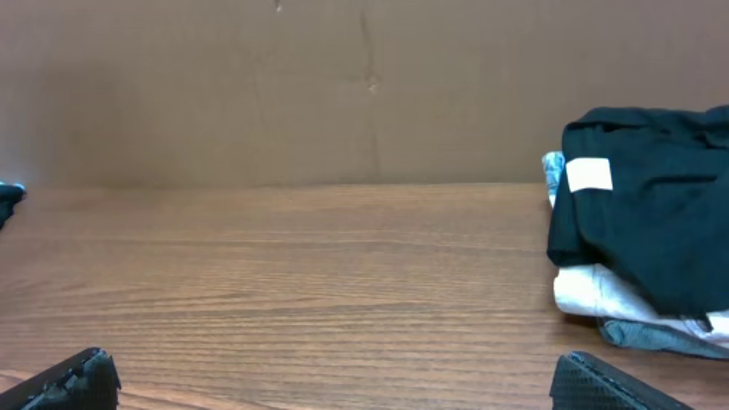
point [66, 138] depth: 27.1 in
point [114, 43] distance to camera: 23.6 in
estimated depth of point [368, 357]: 14.0 in
